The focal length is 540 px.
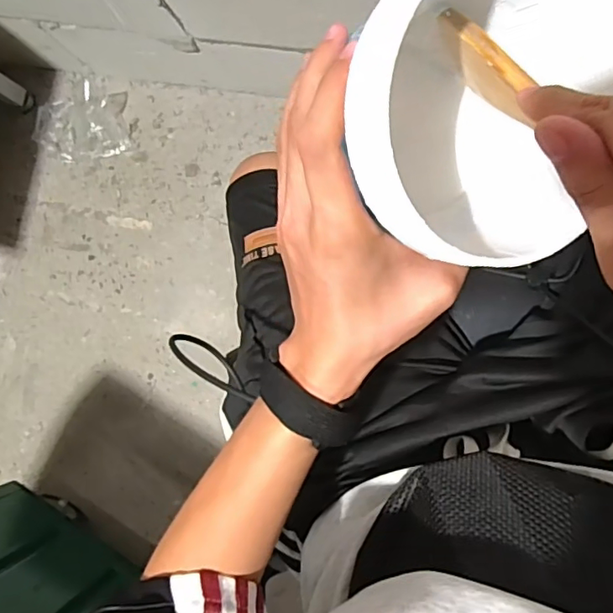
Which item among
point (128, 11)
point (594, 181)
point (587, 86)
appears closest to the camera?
point (594, 181)

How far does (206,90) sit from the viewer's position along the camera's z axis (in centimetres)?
102.1

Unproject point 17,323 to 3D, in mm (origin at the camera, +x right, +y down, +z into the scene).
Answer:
(-548, 32, 1023)

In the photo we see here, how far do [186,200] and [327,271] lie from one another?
32.00 inches

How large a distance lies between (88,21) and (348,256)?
0.819m

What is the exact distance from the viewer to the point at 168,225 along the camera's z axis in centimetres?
102.0

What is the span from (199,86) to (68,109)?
27.2cm

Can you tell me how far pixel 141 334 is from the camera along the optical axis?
1.005 metres

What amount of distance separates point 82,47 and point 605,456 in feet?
3.323

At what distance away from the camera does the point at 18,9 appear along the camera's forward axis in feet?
2.784

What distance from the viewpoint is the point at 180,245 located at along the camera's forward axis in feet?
3.321

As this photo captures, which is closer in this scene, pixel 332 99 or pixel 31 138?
pixel 332 99

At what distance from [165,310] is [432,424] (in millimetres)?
688

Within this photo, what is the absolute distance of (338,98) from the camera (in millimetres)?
214

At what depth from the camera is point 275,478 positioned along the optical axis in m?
0.301

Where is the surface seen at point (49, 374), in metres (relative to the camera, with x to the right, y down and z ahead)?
(-0.480, 0.127, 1.014)

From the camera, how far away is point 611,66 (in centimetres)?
23.5

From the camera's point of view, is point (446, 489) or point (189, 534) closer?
point (189, 534)

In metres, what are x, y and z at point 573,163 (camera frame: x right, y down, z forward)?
(0.086, -0.046, 0.173)

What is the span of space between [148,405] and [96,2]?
67.3 centimetres

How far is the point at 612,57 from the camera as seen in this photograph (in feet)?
0.766

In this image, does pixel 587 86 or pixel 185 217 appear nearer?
pixel 587 86

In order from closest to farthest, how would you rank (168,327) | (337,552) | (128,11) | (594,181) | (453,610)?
1. (594,181)
2. (453,610)
3. (337,552)
4. (128,11)
5. (168,327)
